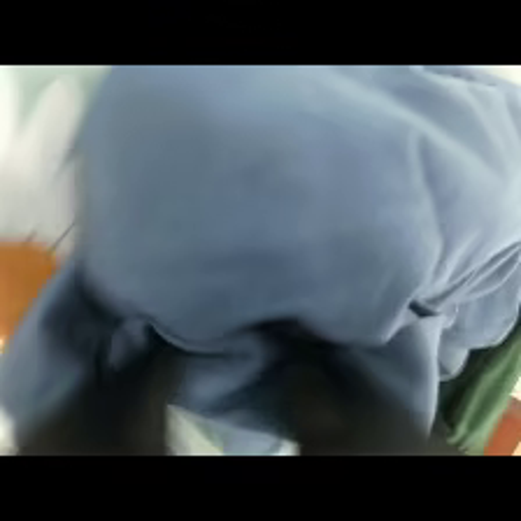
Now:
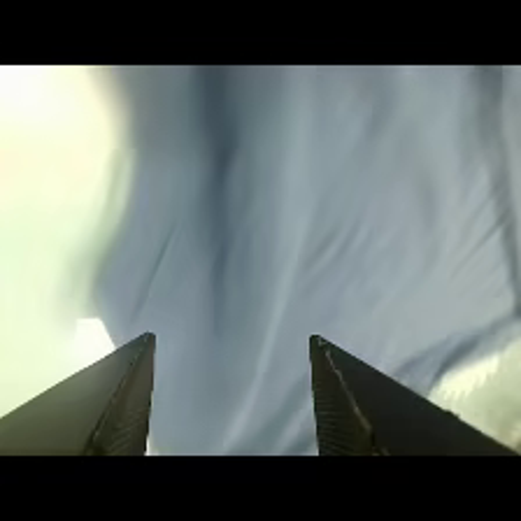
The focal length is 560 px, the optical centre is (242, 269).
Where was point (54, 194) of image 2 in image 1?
out of view
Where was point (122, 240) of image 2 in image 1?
out of view
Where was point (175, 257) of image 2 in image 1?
out of view
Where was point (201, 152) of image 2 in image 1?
out of view
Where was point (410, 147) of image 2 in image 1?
out of view
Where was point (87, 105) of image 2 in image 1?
out of view
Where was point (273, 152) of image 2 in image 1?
out of view
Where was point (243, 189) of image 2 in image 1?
out of view
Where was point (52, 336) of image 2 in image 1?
out of view
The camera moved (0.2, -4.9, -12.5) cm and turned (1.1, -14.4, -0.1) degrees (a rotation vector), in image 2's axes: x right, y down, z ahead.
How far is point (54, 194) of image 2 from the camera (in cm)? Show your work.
Match in image 1: out of view, so can't triangulate
Depth ≈ 21.4 cm
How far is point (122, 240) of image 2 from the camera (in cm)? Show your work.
Match in image 1: out of view, so can't triangulate
Depth ≈ 23.9 cm
